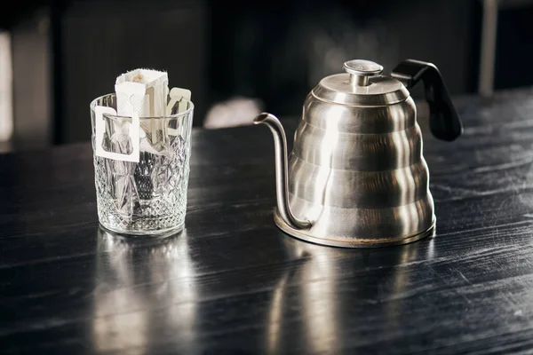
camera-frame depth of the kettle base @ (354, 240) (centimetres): 113.0
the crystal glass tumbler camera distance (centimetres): 113.7
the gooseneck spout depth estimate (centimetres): 111.9
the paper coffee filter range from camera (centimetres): 111.2
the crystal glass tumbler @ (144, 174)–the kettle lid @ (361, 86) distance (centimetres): 20.4
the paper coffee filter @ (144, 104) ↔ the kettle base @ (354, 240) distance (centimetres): 21.6
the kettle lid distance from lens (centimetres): 113.3
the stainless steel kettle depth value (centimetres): 112.3
